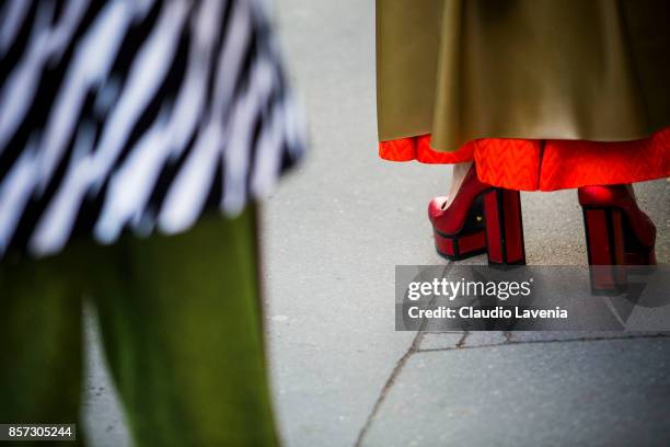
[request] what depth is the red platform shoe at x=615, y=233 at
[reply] 2.32 metres.
